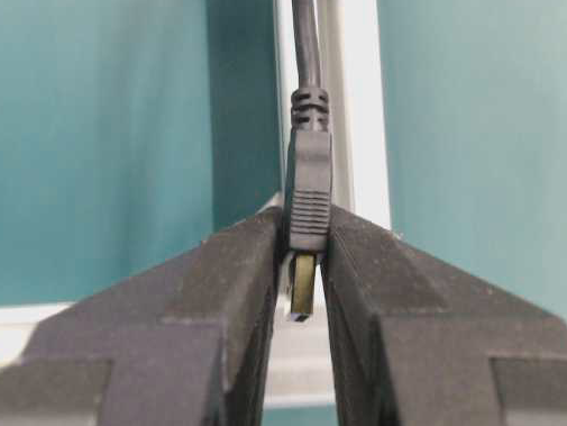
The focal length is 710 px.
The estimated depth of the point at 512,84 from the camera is 24.0 centimetres.
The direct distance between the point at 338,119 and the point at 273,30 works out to 4.7 centimetres.
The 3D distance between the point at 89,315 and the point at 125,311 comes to 0.4 centimetres.
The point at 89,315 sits 8.3 centimetres from the camera.
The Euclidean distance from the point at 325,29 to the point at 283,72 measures 1.7 centimetres.
